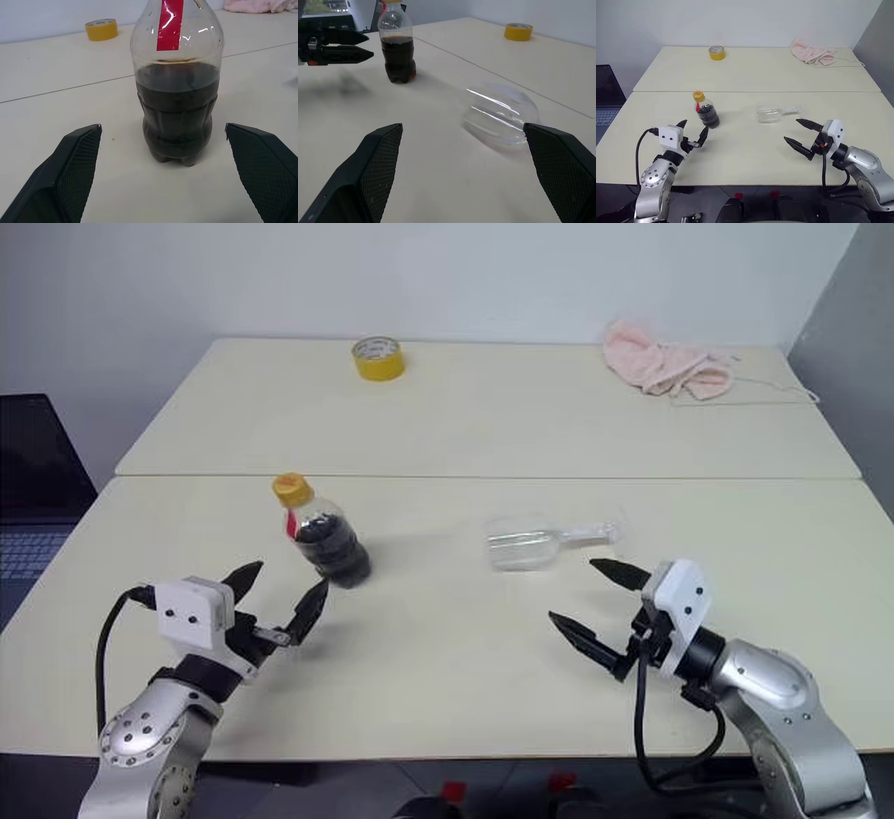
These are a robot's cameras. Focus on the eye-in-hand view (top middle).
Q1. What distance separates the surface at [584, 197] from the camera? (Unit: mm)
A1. 60 mm

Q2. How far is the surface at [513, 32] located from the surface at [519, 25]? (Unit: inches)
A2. 1.7 in

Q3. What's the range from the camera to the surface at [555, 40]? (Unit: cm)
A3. 61.0 cm

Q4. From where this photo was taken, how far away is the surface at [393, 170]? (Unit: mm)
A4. 87 mm

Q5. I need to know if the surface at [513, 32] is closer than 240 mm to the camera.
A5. no

